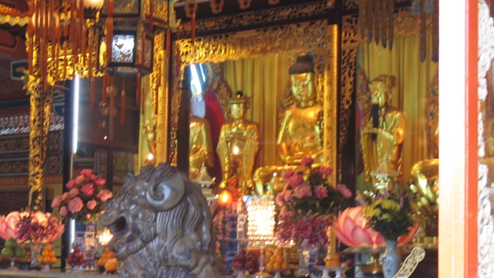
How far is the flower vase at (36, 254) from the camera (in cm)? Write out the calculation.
Edge pixels: (36, 242), (36, 269)
Real size ≈ 17.2 cm
Apparent size = 269 − 242 = 27 px
Focal length ≈ 850 px
Distance from the camera = focal length × real size ÷ apparent size = 850 × 17.2 ÷ 27 = 541.5 cm
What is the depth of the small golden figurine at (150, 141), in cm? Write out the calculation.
Edge pixels: (147, 119), (150, 164)
Real size ≈ 35.5 cm
Apparent size = √((150 − 147)² + (164 − 119)²) = 45 px
Distance from the camera = focal length × real size ÷ apparent size = 850 × 35.5 ÷ 45 = 670.6 cm
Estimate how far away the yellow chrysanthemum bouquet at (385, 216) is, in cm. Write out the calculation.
Edge pixels: (364, 218), (414, 218)
Real size ≈ 21.9 cm
Apparent size = 414 − 364 = 50 px
Distance from the camera = focal length × real size ÷ apparent size = 850 × 21.9 ÷ 50 = 372.3 cm
